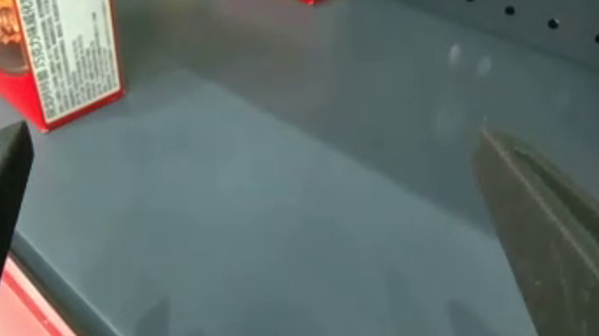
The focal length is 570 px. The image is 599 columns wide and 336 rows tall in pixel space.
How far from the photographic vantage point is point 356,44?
14.62 inches

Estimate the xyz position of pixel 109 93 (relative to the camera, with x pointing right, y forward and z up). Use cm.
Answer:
(-10.2, 29.7, 4.0)

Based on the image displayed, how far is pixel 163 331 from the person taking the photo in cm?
20.8

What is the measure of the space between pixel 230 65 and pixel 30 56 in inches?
4.85

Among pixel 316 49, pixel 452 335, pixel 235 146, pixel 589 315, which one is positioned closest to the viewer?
pixel 589 315

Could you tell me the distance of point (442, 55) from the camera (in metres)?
0.369

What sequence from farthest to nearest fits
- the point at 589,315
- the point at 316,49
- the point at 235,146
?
the point at 316,49 > the point at 235,146 > the point at 589,315

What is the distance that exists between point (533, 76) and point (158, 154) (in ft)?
0.742

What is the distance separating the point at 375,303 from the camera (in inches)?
9.09

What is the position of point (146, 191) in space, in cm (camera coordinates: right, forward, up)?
(-7.1, 26.0, -1.1)

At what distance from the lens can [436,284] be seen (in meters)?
0.242

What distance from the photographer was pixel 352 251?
9.80 inches

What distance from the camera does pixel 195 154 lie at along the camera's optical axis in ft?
0.925

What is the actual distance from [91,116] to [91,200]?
0.207 feet

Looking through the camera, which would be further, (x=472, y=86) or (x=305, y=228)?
(x=472, y=86)

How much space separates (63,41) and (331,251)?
157mm

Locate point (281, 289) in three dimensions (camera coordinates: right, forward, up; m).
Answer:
(-0.008, 0.230, -0.048)

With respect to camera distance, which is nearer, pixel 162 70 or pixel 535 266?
pixel 535 266

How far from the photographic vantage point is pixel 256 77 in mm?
336

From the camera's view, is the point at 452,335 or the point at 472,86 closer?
the point at 452,335

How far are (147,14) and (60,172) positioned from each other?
0.523ft

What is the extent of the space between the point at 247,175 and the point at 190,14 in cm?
16.2

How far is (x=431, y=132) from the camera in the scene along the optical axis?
0.313m
